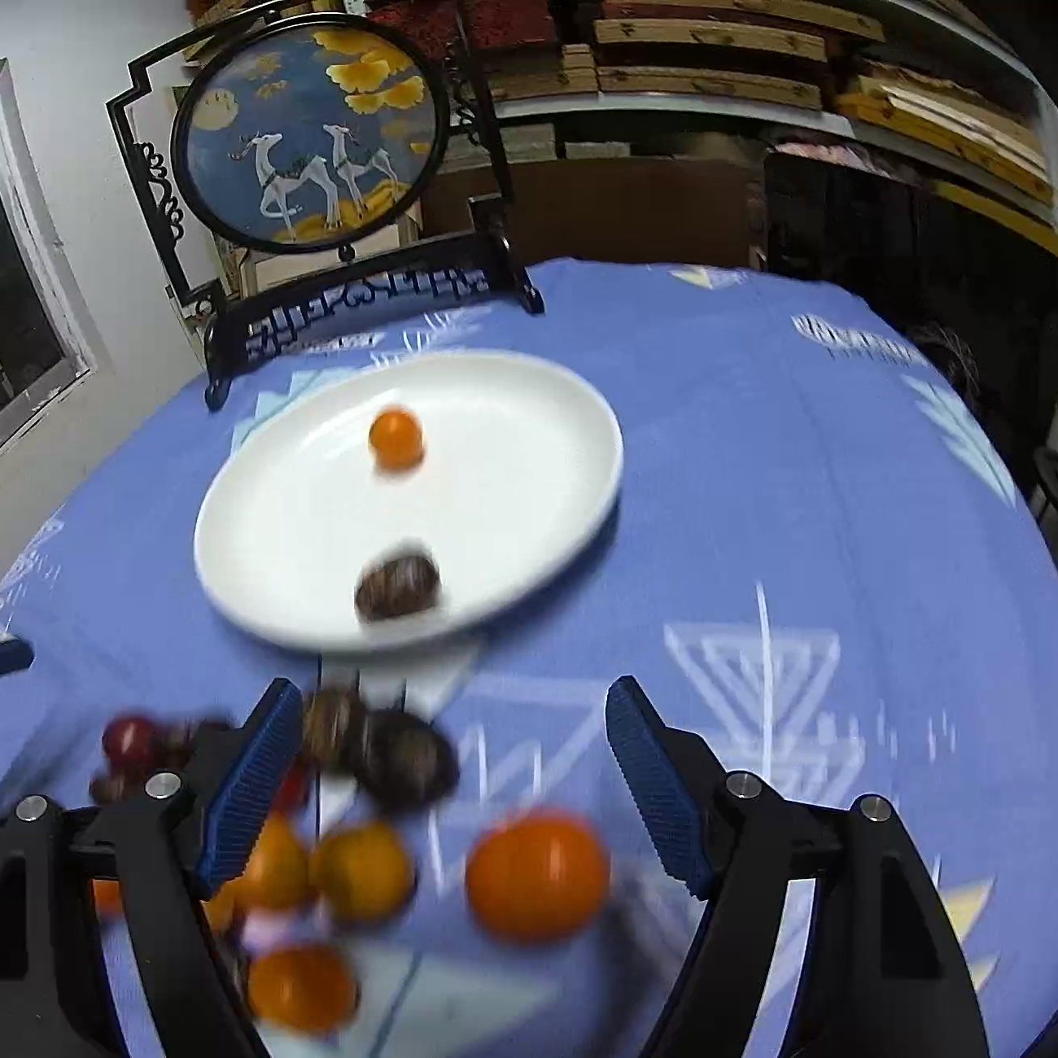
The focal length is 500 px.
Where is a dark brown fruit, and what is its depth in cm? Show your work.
Position in the image: (397, 584)
Opposite edges: (354, 595), (438, 574)
Size in the image = sqrt((438 - 354)**2 + (595 - 574)**2) = 87 px
Actual size ~ 3.9 cm
Depth = focal length * actual size / size in the image = 500 * 3.9 / 87 = 22.4 cm
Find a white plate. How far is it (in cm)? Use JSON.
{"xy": [535, 408], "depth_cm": 31.8}
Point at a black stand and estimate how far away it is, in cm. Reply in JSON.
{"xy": [316, 139], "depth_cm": 38.2}
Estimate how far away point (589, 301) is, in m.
0.497
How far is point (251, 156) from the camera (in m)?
0.379
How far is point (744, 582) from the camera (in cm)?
21.3
